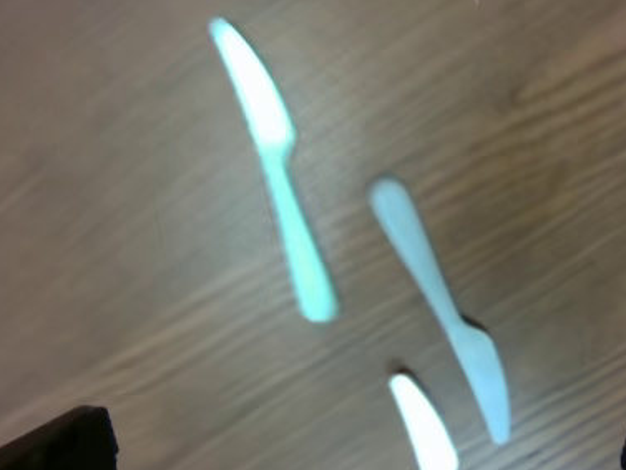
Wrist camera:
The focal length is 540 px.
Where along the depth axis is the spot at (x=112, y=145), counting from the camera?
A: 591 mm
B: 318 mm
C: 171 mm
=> B
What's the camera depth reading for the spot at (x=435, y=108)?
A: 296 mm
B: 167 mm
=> A
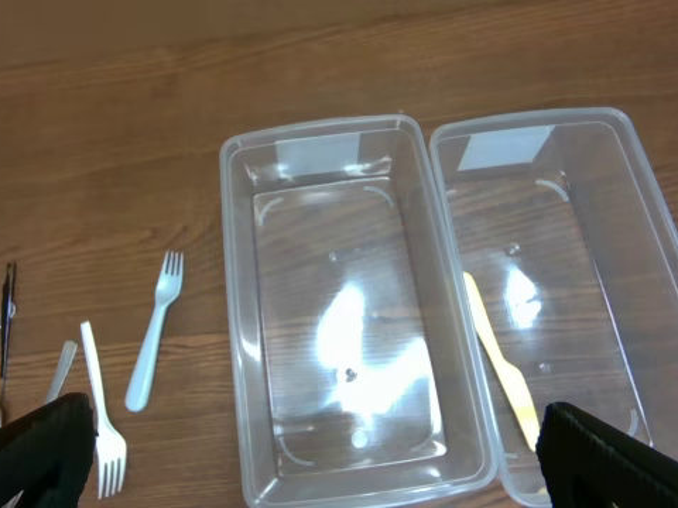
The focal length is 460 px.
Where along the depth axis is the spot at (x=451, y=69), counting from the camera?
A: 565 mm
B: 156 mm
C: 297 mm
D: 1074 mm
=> A
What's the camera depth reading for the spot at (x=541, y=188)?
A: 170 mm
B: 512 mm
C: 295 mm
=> B
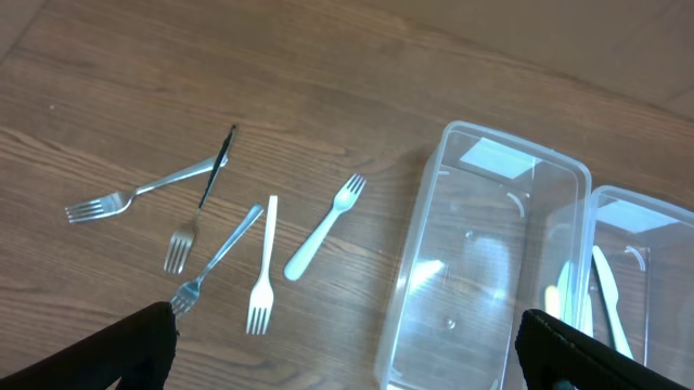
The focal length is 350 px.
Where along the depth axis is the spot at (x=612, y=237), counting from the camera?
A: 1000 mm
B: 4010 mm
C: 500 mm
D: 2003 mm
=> C
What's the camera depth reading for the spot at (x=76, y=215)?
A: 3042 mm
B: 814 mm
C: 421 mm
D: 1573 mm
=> C
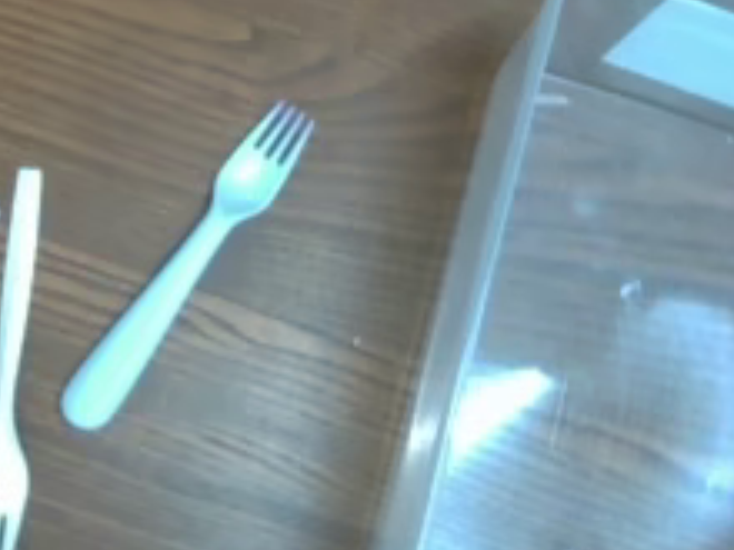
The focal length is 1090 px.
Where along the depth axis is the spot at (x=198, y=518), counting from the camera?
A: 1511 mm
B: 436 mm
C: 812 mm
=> B
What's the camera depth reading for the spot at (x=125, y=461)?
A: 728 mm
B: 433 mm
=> B
